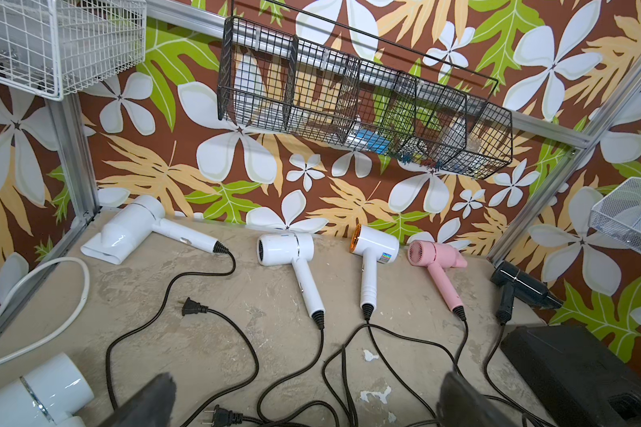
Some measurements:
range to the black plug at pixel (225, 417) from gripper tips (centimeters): 33.3
